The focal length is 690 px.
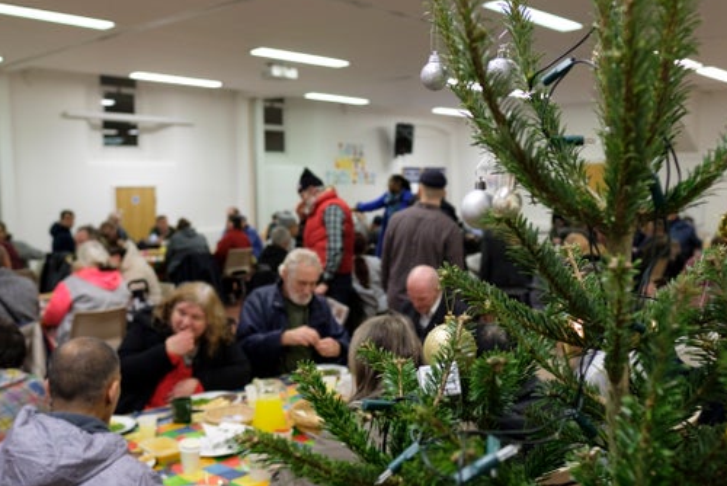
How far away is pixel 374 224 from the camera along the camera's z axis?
1154cm

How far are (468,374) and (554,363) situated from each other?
0.34 ft

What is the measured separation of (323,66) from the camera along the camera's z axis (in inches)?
380

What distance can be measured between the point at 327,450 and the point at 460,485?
1.39m

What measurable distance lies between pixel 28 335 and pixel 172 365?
1346 millimetres

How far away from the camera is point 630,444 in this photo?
20.7 inches

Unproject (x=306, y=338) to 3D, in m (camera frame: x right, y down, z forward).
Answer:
(-0.31, 0.52, 3.81)

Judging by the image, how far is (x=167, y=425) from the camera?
2.95 meters

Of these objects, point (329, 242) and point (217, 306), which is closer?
point (217, 306)

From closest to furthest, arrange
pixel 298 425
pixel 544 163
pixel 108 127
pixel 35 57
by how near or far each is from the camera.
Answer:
pixel 544 163, pixel 298 425, pixel 35 57, pixel 108 127

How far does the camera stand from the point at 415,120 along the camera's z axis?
1688 centimetres

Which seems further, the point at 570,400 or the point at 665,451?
the point at 570,400

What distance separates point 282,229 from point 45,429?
6016mm

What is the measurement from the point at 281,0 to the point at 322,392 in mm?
5903

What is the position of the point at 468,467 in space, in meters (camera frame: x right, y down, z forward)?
(0.08, 0.18, 0.53)

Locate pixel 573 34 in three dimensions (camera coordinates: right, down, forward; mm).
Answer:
(2241, -2220, 7338)

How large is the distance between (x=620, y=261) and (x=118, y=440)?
160 centimetres

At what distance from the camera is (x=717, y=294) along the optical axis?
689mm

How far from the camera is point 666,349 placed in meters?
0.55

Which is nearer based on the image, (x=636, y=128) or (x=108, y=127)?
(x=636, y=128)

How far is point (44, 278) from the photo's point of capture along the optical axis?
27.1 ft

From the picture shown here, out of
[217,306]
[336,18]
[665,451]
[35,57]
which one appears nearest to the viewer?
[665,451]

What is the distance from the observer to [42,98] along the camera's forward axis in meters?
10.9
